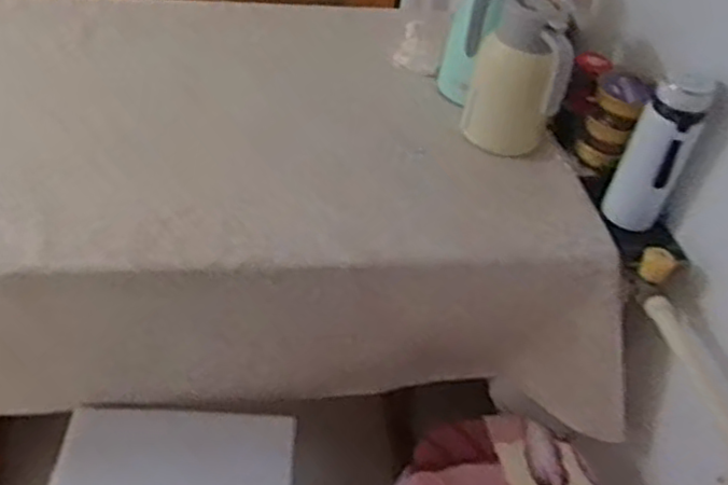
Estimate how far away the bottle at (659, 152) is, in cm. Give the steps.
Edge pixels: (694, 73), (619, 228)
Actual size ≈ 25.1 cm
Apparent size = √((694 − 619)² + (228 − 73)²) = 172 px
Focal length ≈ 740 px
Depth = focal length × actual size / apparent size = 740 × 25.1 / 172 = 108.0 cm
